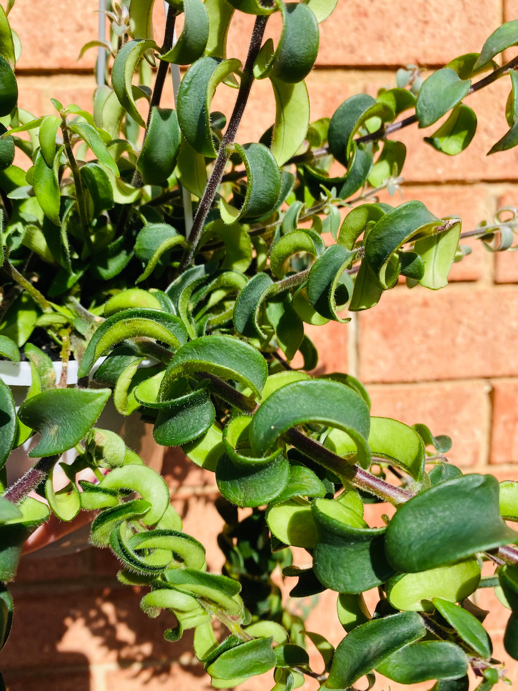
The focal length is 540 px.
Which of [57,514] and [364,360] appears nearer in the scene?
[57,514]

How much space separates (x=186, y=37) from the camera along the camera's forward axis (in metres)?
0.22

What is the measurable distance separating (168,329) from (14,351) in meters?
0.08

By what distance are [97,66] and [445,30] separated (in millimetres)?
357

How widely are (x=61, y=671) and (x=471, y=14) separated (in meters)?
0.82

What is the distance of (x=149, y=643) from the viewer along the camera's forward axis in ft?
2.04

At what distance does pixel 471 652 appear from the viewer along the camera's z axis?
206 millimetres

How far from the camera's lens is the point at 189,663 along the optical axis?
634 millimetres

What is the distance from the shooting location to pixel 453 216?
0.31 metres

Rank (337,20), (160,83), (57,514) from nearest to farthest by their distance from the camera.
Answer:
(57,514) → (160,83) → (337,20)

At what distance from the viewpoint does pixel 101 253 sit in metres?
0.31

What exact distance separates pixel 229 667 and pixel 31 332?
197 millimetres

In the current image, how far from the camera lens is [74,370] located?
27cm

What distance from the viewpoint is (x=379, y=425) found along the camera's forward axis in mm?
220

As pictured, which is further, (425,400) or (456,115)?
(425,400)

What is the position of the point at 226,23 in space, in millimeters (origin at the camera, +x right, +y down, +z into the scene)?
(-15, -150, 252)

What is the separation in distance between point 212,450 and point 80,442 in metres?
0.06

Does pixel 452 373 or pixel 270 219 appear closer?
pixel 270 219

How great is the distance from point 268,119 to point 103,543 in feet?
1.41

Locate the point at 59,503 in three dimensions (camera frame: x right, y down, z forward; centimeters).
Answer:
(-8, 6, 22)

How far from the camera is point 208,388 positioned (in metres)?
0.21

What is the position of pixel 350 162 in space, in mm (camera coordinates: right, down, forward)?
(55, -110, 324)

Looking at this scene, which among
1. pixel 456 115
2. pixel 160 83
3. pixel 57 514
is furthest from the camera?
pixel 456 115
